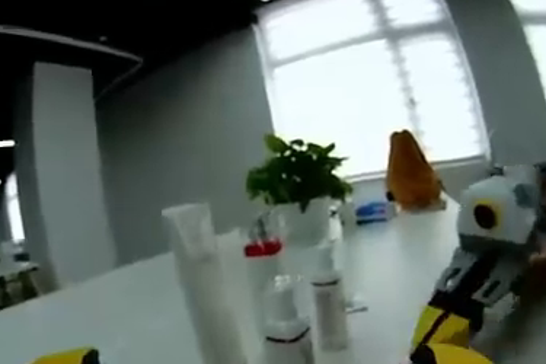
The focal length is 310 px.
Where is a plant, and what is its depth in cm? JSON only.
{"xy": [296, 176], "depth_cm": 103.4}
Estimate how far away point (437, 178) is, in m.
1.21
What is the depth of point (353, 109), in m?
2.23
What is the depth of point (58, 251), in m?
2.26
